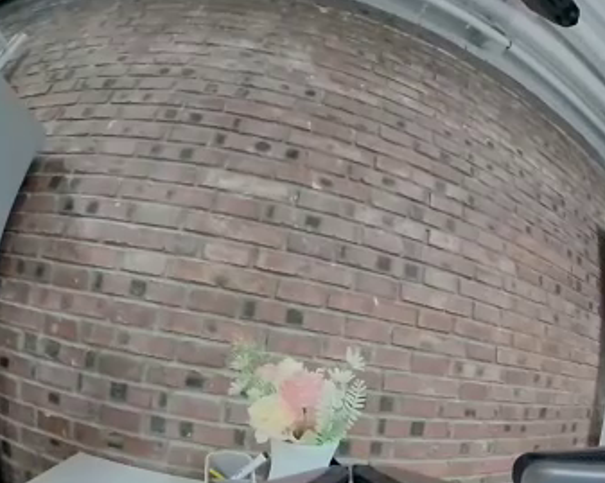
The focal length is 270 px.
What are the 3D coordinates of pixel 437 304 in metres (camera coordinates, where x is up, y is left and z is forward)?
(-0.153, -0.356, 0.649)

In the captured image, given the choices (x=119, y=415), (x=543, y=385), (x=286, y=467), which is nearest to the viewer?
(x=286, y=467)

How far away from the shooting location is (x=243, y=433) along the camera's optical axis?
0.491 m

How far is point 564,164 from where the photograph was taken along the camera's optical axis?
98.2 centimetres

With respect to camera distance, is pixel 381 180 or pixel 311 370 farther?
pixel 381 180

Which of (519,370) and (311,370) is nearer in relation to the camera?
(311,370)

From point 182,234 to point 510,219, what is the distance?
99.0 centimetres

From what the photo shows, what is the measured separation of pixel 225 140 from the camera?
0.730 metres

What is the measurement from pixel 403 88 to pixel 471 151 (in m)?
0.315

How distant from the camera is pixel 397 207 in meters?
0.729

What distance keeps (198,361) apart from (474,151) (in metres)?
1.056

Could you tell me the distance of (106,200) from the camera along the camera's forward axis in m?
0.642

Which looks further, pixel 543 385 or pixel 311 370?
pixel 543 385

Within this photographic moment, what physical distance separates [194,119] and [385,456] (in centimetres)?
101.5

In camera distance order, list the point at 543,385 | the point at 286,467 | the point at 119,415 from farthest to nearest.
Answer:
the point at 543,385 → the point at 119,415 → the point at 286,467

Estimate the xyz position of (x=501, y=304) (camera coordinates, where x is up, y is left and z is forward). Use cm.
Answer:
(-15.9, -60.3, 67.8)

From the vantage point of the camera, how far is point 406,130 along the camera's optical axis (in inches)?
32.72

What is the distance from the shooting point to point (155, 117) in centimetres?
73.7

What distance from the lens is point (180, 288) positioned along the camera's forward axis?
58.9 cm

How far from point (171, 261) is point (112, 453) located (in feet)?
1.534

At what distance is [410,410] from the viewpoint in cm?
54.4

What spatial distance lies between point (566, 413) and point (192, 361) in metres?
1.265

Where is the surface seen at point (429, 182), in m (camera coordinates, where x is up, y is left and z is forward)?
(0.192, -0.369, 0.776)
